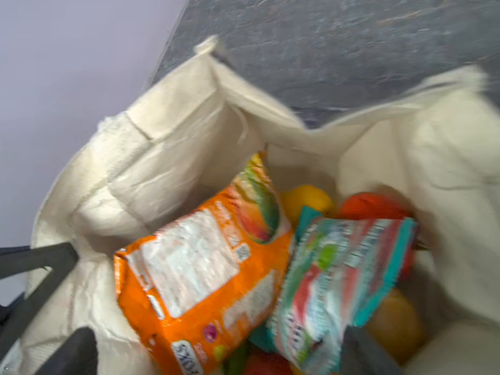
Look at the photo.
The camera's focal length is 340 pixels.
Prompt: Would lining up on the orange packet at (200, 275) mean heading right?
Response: no

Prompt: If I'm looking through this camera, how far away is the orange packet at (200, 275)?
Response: 0.265 meters

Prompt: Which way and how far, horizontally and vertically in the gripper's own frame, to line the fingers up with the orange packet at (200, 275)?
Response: 0.011 meters left, 0.112 meters down

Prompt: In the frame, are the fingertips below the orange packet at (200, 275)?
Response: yes

